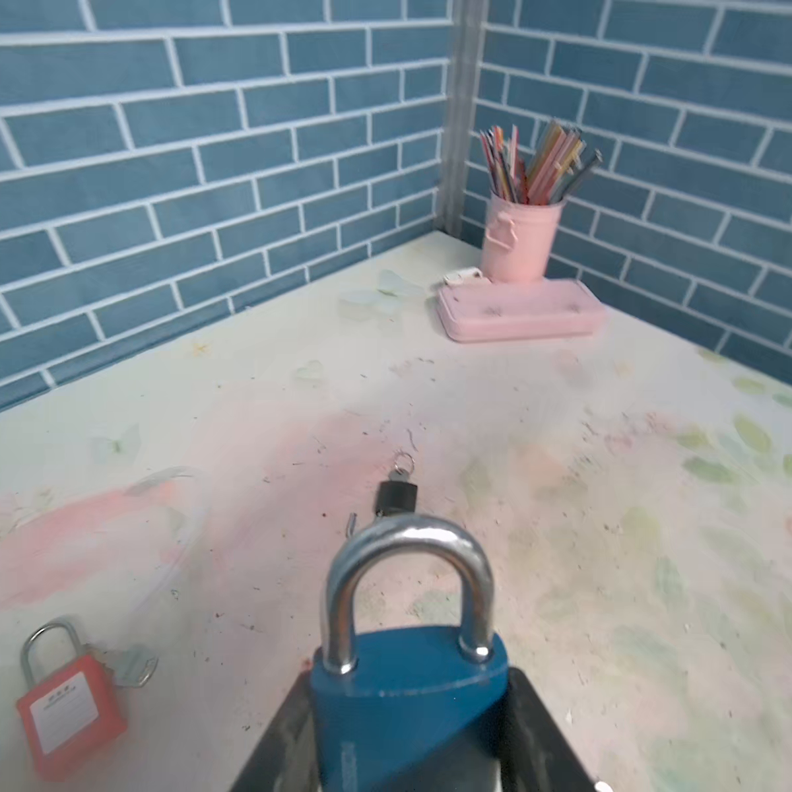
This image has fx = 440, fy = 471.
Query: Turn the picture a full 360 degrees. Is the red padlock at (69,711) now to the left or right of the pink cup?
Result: left
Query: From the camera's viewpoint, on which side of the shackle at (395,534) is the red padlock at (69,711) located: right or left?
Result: left
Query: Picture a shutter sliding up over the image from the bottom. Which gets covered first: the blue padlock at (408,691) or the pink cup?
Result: the blue padlock
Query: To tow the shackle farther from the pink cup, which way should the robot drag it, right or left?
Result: left
